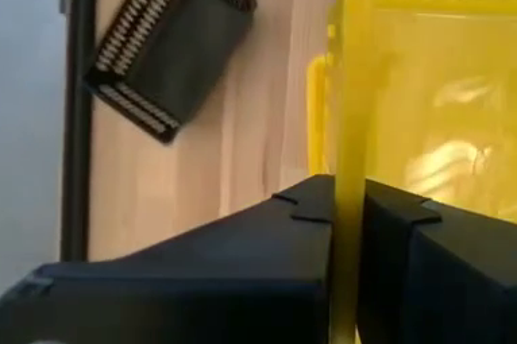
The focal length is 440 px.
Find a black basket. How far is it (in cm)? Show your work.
Position in the image: (180, 23)
Endpoints: (118, 14), (218, 75)
Size in the image = √((218 − 118)² + (75 − 14)²) = 117 px
Real size ≈ 11.1 cm
Distance from the camera = focal length × real size ÷ size in the image = 440 × 11.1 ÷ 117 = 41.7 cm
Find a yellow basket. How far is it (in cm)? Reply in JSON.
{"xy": [516, 81], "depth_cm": 16.6}
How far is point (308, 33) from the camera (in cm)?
43.2
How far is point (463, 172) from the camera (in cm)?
16.8
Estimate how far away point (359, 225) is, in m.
0.081
